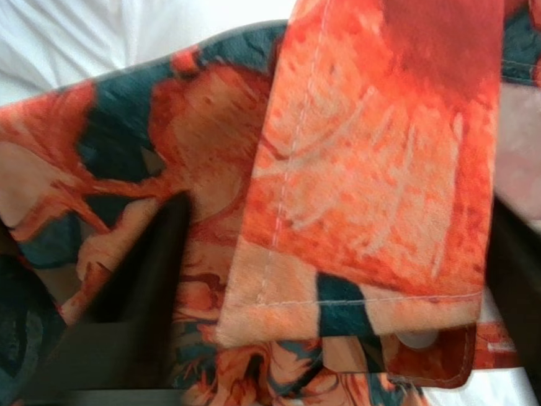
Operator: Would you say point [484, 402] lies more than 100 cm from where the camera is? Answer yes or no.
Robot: No
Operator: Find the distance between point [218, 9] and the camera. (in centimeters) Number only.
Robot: 80.2
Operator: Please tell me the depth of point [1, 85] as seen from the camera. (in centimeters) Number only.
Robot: 88.3
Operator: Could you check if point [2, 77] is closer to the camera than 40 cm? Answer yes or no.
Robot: No
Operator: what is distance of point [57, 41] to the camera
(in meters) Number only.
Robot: 0.819
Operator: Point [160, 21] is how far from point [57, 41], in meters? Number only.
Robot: 0.212
